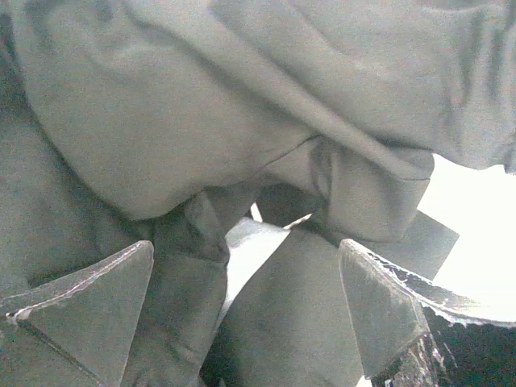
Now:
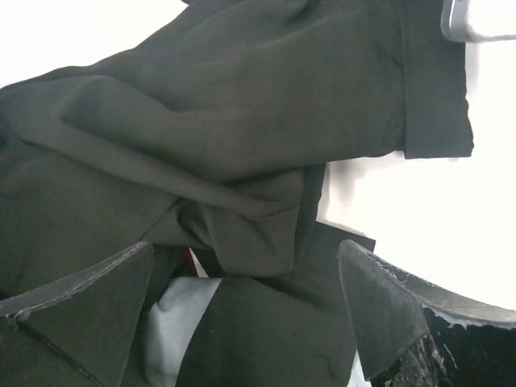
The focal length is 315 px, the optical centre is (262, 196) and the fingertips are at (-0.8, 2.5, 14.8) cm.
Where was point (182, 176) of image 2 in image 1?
[334, 116]
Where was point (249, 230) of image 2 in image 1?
[378, 190]
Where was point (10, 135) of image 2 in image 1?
[122, 8]
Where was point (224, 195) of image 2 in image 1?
[373, 148]
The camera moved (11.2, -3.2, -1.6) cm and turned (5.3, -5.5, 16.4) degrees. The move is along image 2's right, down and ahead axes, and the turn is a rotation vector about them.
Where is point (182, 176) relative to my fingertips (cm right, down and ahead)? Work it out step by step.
Same point in image 1: (334, 116)
Lens distortion: small
Without the rotation = (334, 116) rotated by (-5.3, 5.5, -16.4) degrees = (343, 123)
Disparity in x = 343 − 182 = 161 px
Pixels from centre = 343 − 262 = 81 px
Depth = (focal length × move right − pixels from centre × move ahead) / disparity = (315 × 11.2 − 81 × (-1.6)) / 161 = (3528 − (-129.6)) / 161 = 3657.6 / 161 = 22.7 cm
Right of the camera = (x − centre x) × depth / focal length = (182 − 262) × 22.7 / 315 = -5.8 cm
Down from the camera = (y − centre y) × depth / focal length = (176 − 196) × 22.7 / 315 = -1.4 cm
From the fingertips = (right, down, depth) − fingertips = (-5.8, -1.4, 22.7) − (-0.8, 2.5, 14.8) = (-5.0, -3.9, 7.9) cm
Between the fingers? no
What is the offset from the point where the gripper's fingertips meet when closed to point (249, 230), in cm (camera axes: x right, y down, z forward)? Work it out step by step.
Same point in image 1: (378, 190)
Lens distortion: small
Without the rotation = (378, 190) rotated by (-5.3, 5.5, -16.4) degrees = (410, 181)
Disparity in x = 410 − 249 = 161 px
Pixels from centre = 410 − 262 = 148 px
Depth = (focal length × move right − pixels from centre × move ahead) / disparity = (315 × 11.2 − 148 × (-1.6)) / 161 = (3528 − (-236.8)) / 161 = 3764.8 / 161 = 23.4 cm
Right of the camera = (x − centre x) × depth / focal length = (249 − 262) × 23.4 / 315 = -1.0 cm
Down from the camera = (y − centre y) × depth / focal length = (230 − 196) × 23.4 / 315 = 2.5 cm
From the fingertips = (right, down, depth) − fingertips = (-1.0, 2.5, 23.4) − (-0.8, 2.5, 14.8) = (-0.2, 0.0, 8.6) cm
Between the fingers? no
